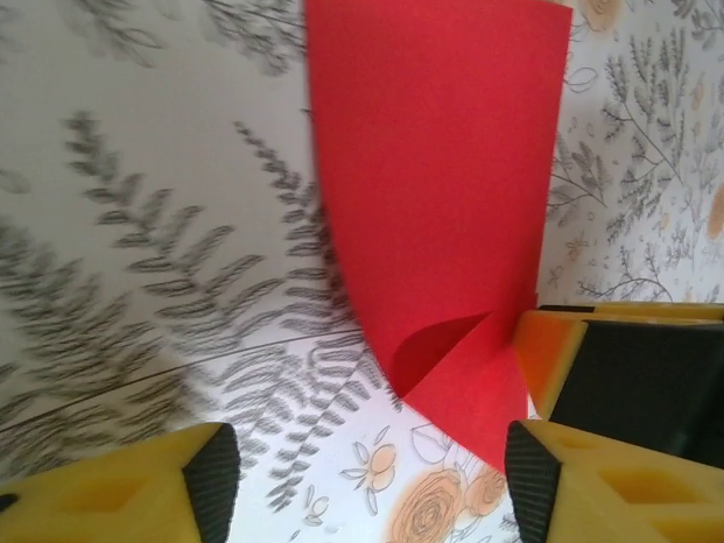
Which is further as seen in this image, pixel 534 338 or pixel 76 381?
pixel 534 338

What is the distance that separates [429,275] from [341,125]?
52 millimetres

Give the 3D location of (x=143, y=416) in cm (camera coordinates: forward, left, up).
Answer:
(9.4, 4.6, -3.0)

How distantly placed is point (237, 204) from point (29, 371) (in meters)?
0.049

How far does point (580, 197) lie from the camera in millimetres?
186

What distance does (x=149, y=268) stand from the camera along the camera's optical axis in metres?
0.089

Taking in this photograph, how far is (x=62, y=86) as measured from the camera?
7.4cm

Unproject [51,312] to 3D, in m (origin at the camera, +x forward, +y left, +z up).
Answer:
(0.080, 0.055, -0.007)

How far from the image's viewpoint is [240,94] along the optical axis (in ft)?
0.303

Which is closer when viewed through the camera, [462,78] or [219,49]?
[219,49]

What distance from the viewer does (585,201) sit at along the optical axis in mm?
190

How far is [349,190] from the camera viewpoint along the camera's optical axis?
0.113 meters

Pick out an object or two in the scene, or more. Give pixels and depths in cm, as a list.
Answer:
- paper (441,192): 13.1 cm

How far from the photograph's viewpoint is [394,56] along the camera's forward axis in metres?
0.112

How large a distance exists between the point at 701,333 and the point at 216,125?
127 millimetres

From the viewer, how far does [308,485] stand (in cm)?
12.7

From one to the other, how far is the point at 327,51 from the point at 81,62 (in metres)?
0.049

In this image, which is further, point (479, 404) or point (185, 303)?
point (479, 404)
